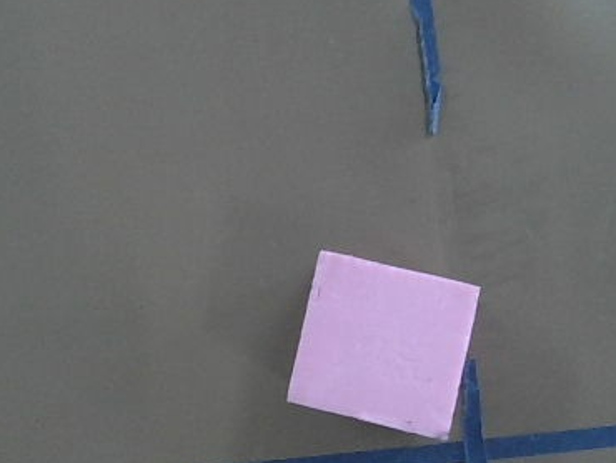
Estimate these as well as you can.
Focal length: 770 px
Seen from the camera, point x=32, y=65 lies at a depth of 366 mm.
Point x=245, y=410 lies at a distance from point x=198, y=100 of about 144 mm.
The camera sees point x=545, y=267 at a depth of 350 mm.
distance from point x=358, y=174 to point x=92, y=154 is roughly 123 mm
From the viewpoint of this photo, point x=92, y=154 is 361 mm away.
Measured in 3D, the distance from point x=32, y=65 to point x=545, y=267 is 253 mm.
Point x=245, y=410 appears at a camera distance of 347 mm.
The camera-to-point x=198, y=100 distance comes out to 362 mm.
